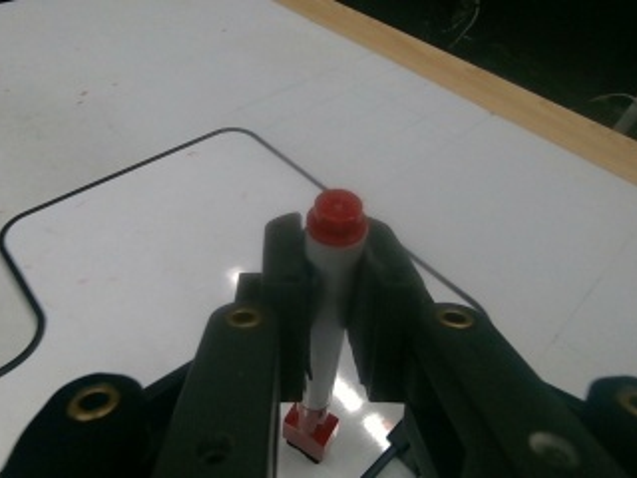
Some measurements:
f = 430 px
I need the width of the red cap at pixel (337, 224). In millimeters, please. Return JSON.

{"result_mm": 11}

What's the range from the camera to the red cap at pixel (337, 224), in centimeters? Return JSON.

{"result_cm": 8.2}

